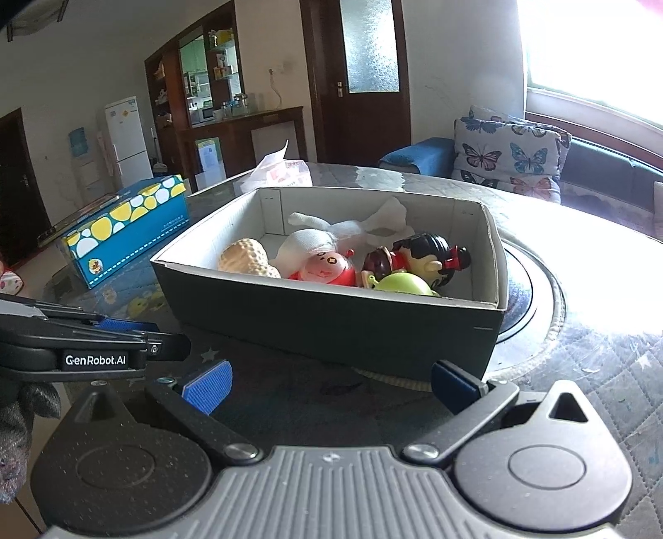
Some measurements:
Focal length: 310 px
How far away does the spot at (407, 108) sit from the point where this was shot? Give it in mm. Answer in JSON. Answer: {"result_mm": 1780}
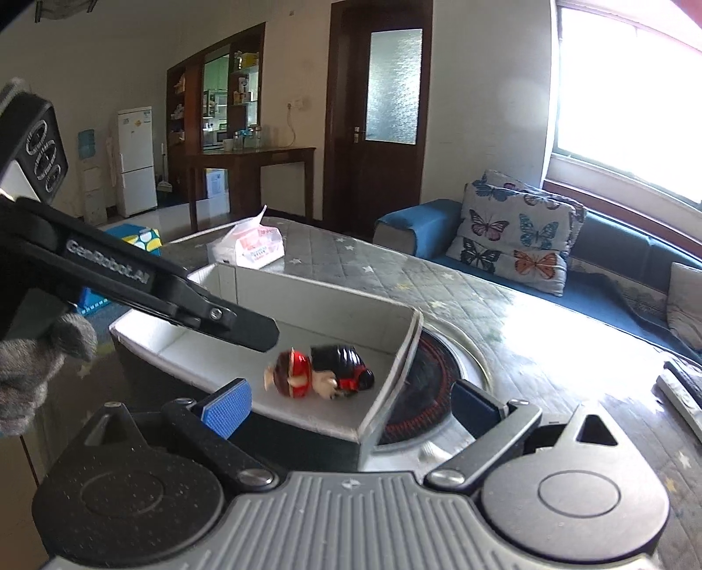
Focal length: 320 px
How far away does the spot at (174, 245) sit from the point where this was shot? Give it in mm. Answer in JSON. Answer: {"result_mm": 670}
